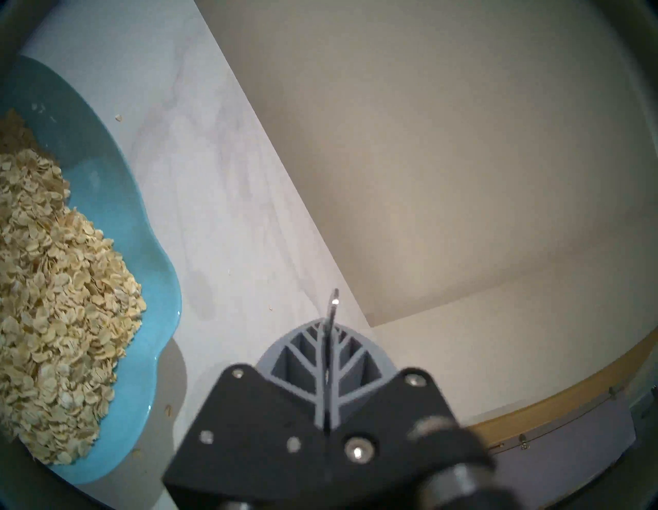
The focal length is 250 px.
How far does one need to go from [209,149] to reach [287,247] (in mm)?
236

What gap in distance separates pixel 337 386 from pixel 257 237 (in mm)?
365

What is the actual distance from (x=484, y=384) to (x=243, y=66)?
143.1cm

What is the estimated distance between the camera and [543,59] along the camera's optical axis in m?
0.617

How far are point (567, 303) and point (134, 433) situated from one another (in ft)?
4.731

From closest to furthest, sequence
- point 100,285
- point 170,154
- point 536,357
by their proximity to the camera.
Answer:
point 100,285, point 170,154, point 536,357

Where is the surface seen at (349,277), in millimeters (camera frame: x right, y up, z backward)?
(105, -101, -1172)

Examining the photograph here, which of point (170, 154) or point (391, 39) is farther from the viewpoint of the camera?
point (391, 39)

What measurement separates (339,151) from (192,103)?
57.0 cm

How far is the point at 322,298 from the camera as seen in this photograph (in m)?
0.623

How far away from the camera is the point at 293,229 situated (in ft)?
1.975

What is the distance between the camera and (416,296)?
1.244m

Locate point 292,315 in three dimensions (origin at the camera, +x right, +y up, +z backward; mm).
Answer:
(-62, -104, -433)

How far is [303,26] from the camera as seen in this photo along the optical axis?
63.4cm

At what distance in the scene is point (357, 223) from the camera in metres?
1.011

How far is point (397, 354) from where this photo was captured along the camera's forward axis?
119.6 centimetres

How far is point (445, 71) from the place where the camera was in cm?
69.2

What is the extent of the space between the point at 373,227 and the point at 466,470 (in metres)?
1.007

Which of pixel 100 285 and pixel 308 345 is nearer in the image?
pixel 308 345

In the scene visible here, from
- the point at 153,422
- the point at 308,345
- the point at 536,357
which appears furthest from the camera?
the point at 536,357

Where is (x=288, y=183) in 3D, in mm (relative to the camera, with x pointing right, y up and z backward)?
(-111, 204, -696)

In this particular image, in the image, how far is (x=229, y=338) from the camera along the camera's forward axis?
268 mm

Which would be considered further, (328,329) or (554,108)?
(554,108)
